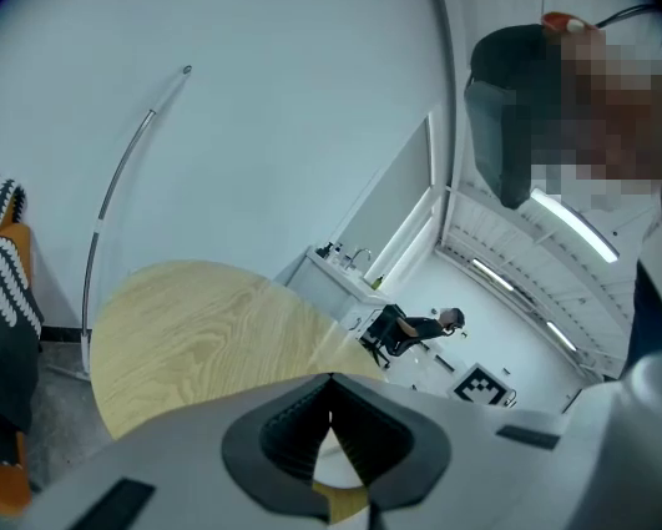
What distance separates point (317,268) from the camera? Don't use digits. One thousand one hundred six millimetres
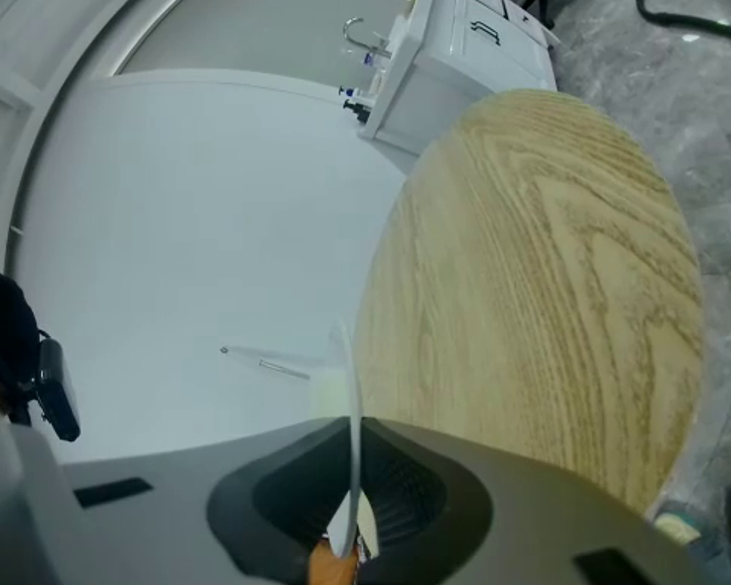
What distance separates point (452,329) from the camera? Don't use digits. One hundred ninety-seven millimetres
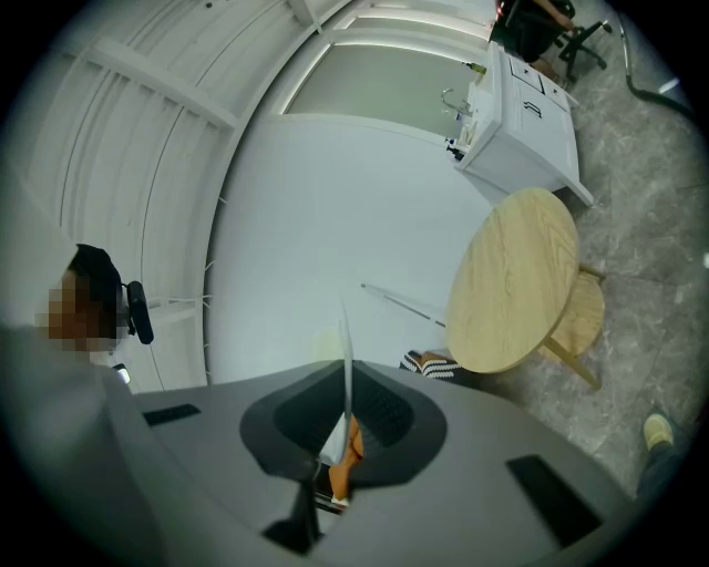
What distance separates point (329,143) from the camera? Don't use digits. One thousand eleven millimetres
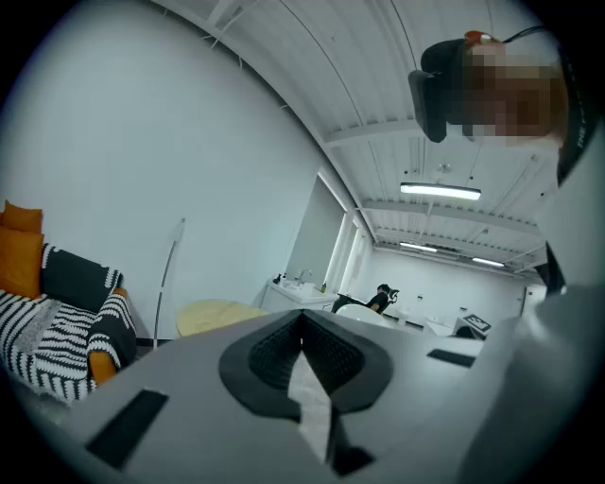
What distance separates point (302,152) from the camera? Don't use digits. One thousand five hundred seventy-three millimetres
